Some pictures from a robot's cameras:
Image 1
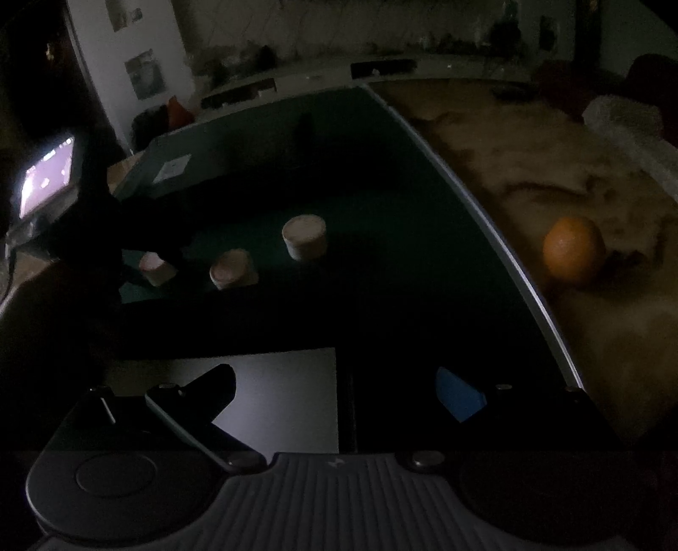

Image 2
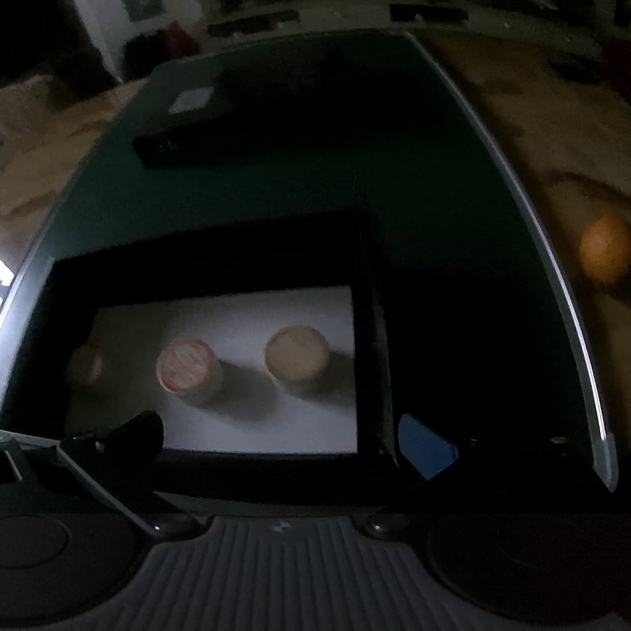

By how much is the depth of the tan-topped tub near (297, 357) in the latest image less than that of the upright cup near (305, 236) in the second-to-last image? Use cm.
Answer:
5.5
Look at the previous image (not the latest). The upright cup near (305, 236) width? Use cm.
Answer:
3.9
